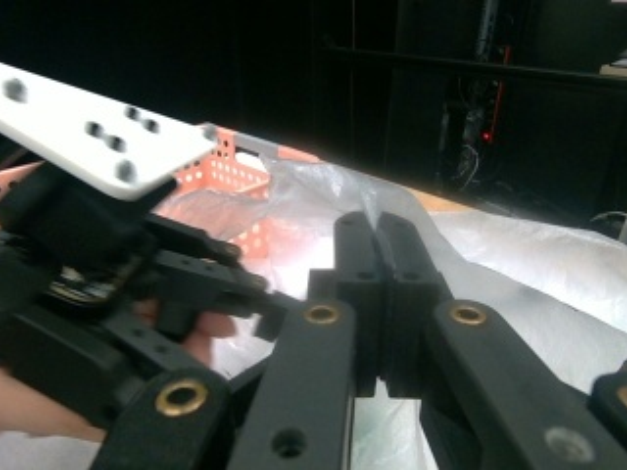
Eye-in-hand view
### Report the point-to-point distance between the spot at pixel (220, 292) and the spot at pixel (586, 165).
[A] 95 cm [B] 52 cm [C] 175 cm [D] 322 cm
[C] 175 cm

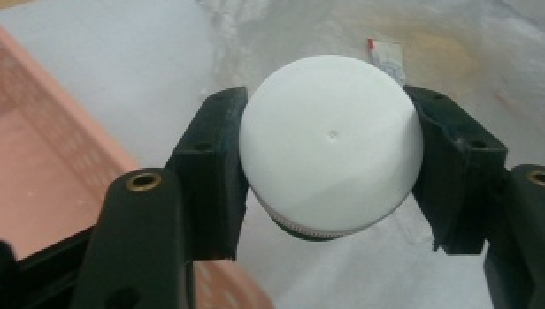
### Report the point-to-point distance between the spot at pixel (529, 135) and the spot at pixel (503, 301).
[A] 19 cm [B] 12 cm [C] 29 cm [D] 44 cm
[C] 29 cm

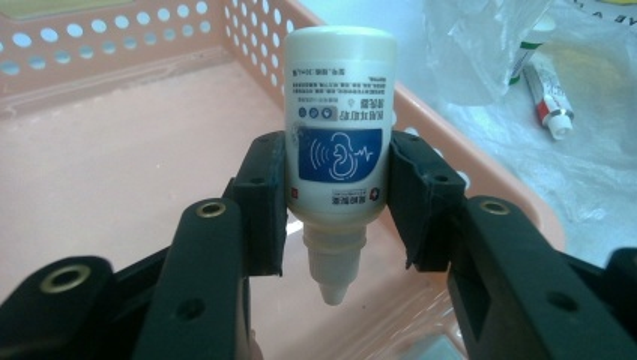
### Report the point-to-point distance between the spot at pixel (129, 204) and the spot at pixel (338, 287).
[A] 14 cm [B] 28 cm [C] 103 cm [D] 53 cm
[A] 14 cm

